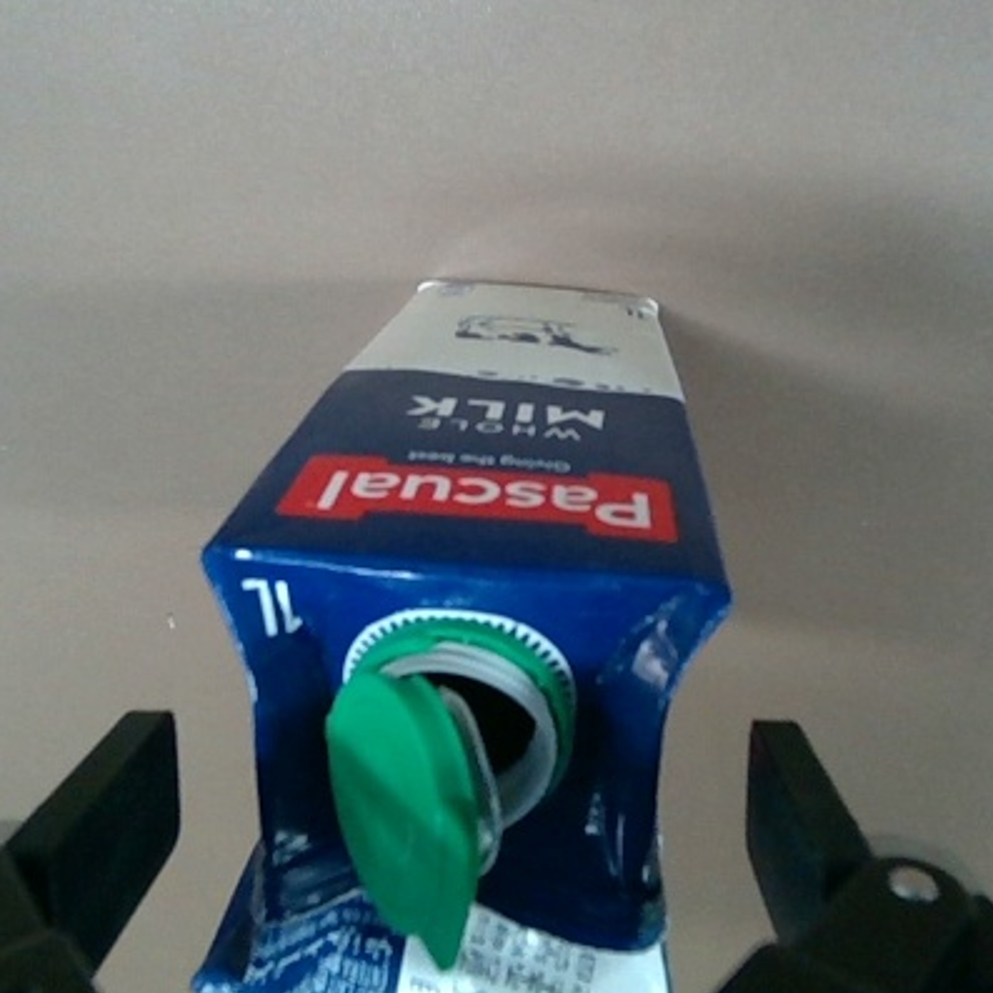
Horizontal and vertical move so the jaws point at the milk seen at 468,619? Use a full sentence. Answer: Before approaching the milk seen at 468,619, the arm must first move 0.3 cm to the right and 3.9 cm up.
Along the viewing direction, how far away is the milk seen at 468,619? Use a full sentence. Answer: The milk seen at 468,619 is at a depth of 12.2 cm.
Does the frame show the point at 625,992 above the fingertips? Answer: No.
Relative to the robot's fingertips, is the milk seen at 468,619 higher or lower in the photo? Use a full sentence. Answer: The milk seen at 468,619 is higher in the photo.
